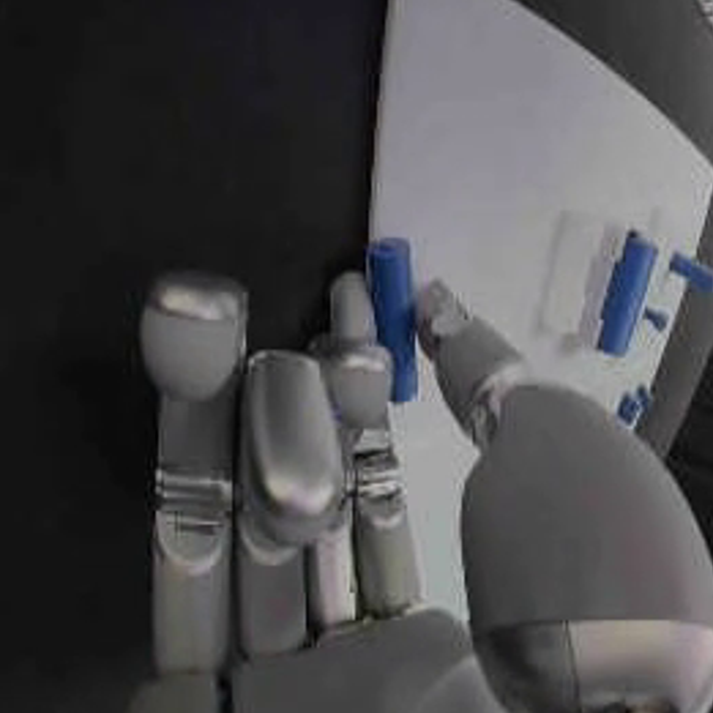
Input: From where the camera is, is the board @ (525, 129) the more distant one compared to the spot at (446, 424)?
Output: Nope.
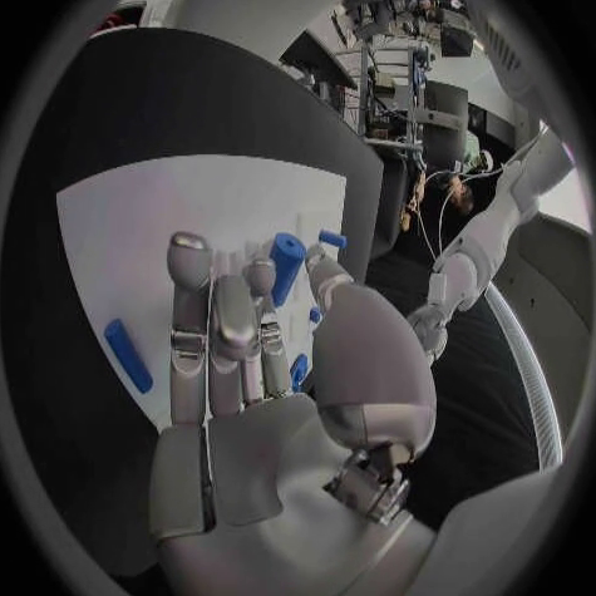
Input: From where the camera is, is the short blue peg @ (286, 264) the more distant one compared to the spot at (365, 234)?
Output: Nope.
